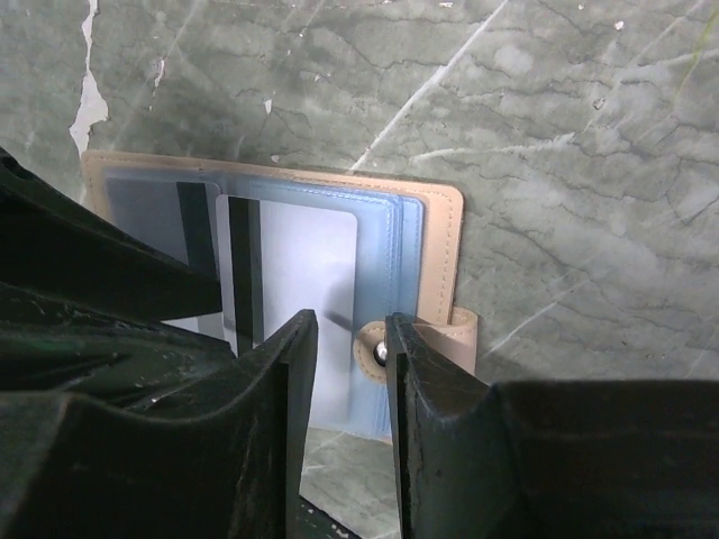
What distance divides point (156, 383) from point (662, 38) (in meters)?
0.172

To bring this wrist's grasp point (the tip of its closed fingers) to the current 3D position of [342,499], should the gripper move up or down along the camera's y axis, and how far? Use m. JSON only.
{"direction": "down", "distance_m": 0.091}

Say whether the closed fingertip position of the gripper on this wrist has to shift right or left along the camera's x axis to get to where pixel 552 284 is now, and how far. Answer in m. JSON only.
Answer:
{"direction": "right", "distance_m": 0.060}

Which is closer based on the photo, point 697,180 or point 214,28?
point 697,180

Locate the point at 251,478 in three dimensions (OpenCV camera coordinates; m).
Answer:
(-0.017, 0.031, 0.065)

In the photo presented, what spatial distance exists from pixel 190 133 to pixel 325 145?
58 mm

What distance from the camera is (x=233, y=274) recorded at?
0.169m

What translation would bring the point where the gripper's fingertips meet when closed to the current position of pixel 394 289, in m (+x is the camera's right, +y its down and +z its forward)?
(0.012, -0.009, 0.002)

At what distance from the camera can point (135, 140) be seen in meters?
0.179

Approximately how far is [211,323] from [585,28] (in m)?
0.163

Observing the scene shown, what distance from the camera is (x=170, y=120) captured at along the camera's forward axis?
16.9 centimetres

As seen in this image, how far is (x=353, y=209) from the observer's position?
0.488 ft

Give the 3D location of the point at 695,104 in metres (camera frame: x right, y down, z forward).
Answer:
(0.081, -0.040, 0.108)

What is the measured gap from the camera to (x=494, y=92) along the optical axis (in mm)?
124

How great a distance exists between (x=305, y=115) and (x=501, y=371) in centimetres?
11.0

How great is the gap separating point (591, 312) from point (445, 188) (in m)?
0.059

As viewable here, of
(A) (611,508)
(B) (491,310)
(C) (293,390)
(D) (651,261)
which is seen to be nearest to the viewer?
(A) (611,508)

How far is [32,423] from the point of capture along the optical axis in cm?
3.2

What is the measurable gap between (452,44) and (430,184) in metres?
0.040

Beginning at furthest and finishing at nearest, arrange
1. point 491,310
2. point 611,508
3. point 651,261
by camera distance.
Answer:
point 491,310, point 651,261, point 611,508

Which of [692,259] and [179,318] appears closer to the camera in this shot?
[692,259]

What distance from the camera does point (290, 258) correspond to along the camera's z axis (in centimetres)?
16.1

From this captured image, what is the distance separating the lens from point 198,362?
15.0 cm

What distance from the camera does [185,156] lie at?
0.172 meters

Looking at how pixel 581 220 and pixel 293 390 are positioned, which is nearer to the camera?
pixel 293 390

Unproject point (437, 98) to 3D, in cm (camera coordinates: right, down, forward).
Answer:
(2.1, -5.0, 13.0)

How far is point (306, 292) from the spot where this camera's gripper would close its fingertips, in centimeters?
2.5
